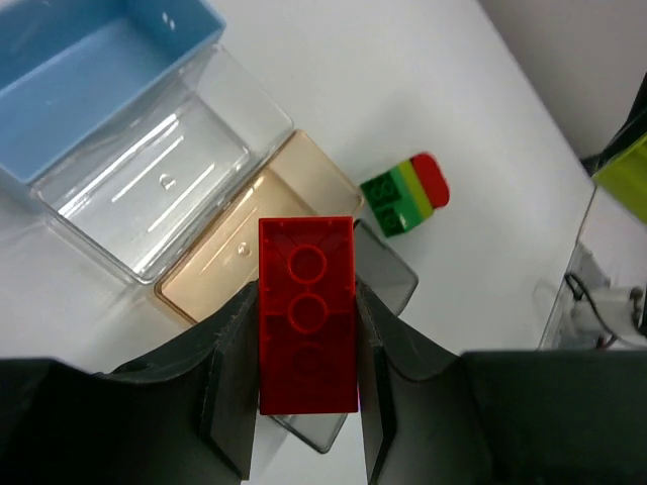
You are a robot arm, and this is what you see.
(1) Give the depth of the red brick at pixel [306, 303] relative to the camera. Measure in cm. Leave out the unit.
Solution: 12.5
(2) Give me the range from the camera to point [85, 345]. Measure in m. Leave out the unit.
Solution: 0.261
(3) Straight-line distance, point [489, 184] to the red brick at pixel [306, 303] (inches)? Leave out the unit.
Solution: 18.4
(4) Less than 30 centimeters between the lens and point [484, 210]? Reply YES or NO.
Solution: NO
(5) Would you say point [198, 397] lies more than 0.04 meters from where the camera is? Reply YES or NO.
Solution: YES
